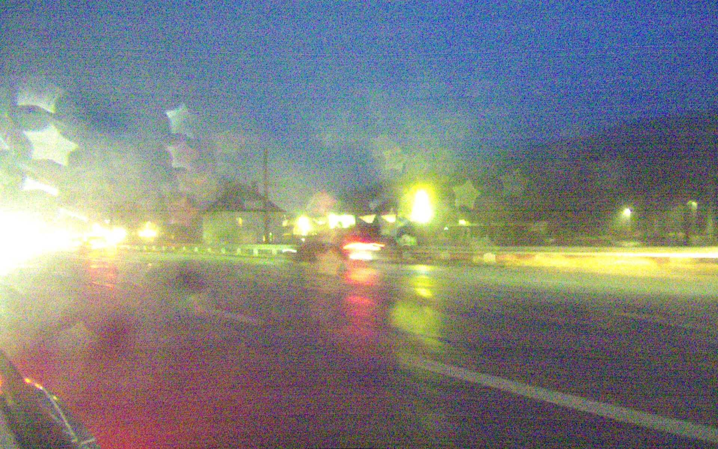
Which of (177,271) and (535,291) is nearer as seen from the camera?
(535,291)

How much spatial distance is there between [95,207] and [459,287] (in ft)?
165

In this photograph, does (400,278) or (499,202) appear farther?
(499,202)

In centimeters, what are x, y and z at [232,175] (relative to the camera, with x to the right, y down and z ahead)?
(-94, -36, 289)

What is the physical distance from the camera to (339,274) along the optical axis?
13.0 meters

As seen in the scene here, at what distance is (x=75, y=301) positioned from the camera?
8444mm

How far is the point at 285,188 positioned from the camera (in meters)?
40.8

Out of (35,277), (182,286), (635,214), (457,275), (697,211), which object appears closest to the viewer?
(182,286)

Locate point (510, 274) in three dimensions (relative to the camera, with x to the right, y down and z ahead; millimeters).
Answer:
(4874, 1555, 11590)

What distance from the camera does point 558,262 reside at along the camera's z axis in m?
14.0

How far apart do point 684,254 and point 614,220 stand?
7770 cm

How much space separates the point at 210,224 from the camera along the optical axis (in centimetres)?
7940

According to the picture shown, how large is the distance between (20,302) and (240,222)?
69.7 m

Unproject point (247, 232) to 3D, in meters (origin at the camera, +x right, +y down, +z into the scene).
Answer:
(-21.09, 1.78, 74.56)

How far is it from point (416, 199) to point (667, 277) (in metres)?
52.9

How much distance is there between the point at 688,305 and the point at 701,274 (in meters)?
6.49

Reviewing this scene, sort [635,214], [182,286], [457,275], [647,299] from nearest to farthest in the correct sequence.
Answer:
1. [647,299]
2. [182,286]
3. [457,275]
4. [635,214]

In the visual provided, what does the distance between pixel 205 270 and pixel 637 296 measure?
1408 centimetres

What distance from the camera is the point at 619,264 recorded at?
41.9 ft

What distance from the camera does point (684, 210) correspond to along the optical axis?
3040 centimetres

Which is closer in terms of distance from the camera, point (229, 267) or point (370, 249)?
point (370, 249)

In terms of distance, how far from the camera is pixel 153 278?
12644mm

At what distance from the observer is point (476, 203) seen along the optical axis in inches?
2201
